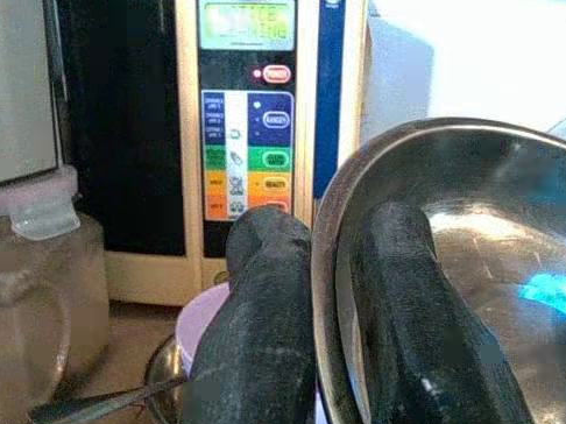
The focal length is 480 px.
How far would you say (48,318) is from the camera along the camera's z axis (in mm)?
272

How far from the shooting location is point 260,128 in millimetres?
343

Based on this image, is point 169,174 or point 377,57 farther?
point 377,57

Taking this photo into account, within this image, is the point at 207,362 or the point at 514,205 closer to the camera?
the point at 207,362

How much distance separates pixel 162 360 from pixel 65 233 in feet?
0.318

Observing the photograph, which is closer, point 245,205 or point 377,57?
point 245,205

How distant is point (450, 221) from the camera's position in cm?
16.9

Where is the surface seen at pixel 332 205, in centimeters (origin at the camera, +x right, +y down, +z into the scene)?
(1.1, -0.2, 10.6)

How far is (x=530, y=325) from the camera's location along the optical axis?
16.0 cm

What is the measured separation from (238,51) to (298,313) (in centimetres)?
29.6

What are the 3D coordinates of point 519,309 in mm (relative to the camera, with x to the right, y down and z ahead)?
(84, 34, 163)

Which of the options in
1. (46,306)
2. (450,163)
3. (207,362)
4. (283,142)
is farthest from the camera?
(283,142)

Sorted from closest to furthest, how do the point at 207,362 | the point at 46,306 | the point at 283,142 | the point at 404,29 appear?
the point at 207,362, the point at 46,306, the point at 283,142, the point at 404,29

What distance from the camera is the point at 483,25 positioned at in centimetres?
46.5

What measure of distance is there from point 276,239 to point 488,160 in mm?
110

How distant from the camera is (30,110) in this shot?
275 millimetres

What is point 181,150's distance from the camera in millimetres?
353

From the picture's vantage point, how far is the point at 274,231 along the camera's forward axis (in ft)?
0.300

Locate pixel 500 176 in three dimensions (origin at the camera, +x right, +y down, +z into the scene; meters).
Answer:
(0.080, -0.013, 0.170)

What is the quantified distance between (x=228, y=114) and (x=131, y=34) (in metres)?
0.089

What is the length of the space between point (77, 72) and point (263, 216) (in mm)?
306

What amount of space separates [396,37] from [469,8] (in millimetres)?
77

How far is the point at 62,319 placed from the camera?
28.3 cm
